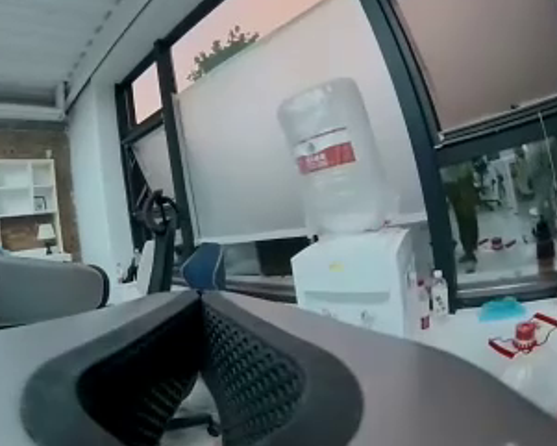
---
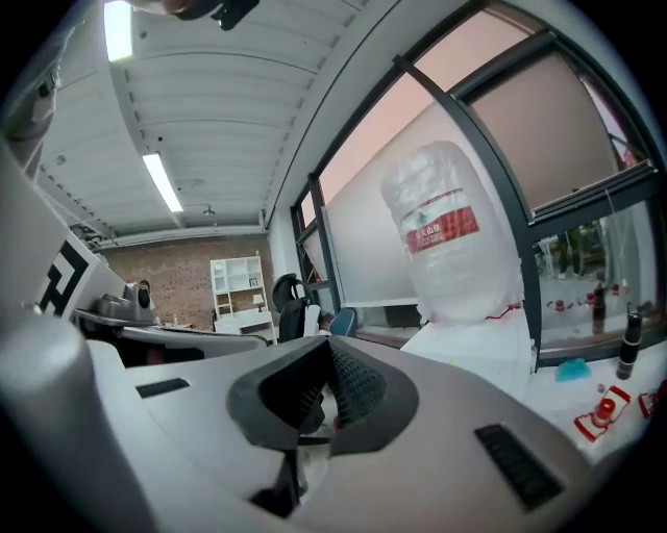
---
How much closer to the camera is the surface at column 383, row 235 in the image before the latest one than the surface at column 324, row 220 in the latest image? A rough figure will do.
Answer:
1.2 metres
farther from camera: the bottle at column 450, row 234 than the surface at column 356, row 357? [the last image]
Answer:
yes
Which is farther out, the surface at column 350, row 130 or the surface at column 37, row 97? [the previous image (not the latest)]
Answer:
the surface at column 37, row 97
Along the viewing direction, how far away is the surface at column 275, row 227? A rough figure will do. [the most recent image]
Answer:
3.0 metres
